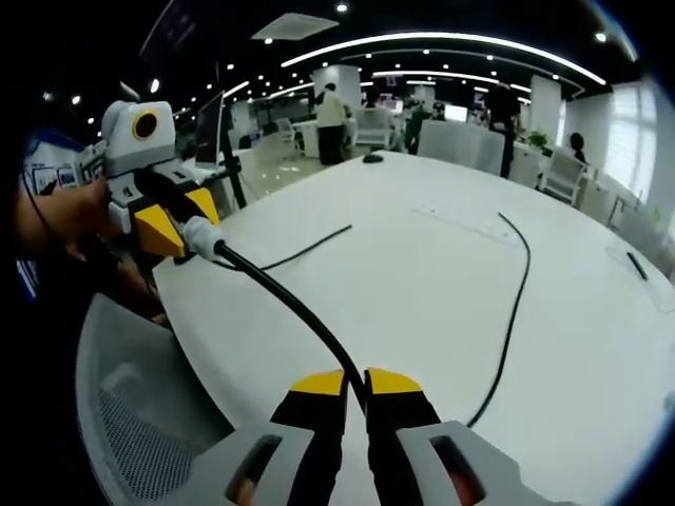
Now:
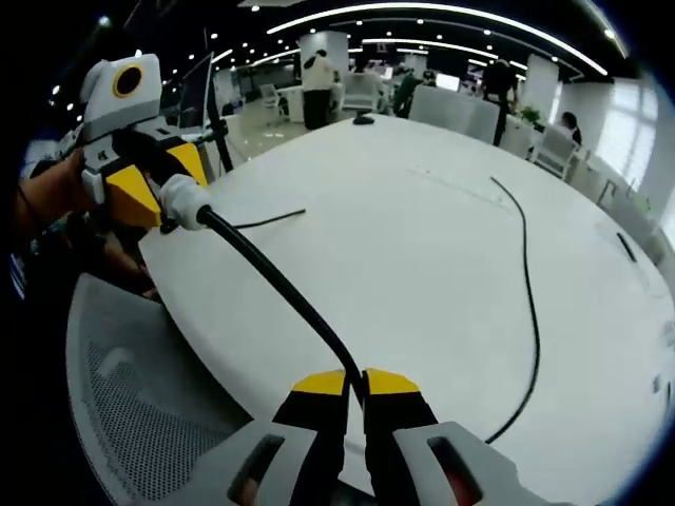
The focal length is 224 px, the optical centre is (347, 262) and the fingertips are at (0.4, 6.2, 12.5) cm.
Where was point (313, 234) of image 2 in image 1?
[322, 272]
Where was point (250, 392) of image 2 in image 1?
[248, 406]
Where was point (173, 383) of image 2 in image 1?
[175, 400]
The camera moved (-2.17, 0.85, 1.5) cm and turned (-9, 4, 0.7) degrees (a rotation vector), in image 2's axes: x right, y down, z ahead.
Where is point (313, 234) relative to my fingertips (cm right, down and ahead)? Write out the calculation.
Same point in image 1: (322, 272)
Lens distortion: small
Without the rotation = (322, 272) rotated by (9, -4, -0.7) degrees = (306, 237)
Parallax in x = 306 − 313 = -7 px, too small to triangulate
Estimated depth ≈ 36.4 cm
Right of the camera = (x − centre x) × depth ÷ focal length = (313 − 347) × 36.4 ÷ 224 = -5.5 cm
Down from the camera = (y − centre y) × depth ÷ focal length = (234 − 262) × 36.4 ÷ 224 = -4.5 cm
Offset = (right, down, depth) − fingertips = (-5.5, -4.5, 36.4) − (0.4, 6.2, 12.5) = (-5.9, -10.7, 23.9) cm
Between the fingers? no
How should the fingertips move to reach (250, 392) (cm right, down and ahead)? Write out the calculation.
Same point in image 1: (248, 406)
Lens distortion: too large to triangulate
Estimated depth ≈ 20.1 cm
Right of the camera ≈ -10.8 cm
Down from the camera ≈ 14.5 cm
Offset = (right, down, depth) − fingertips = (-10.8, 14.5, 20.1) − (0.4, 6.2, 12.5) = (-11.2, 8.3, 7.6) cm
Between the fingers? no
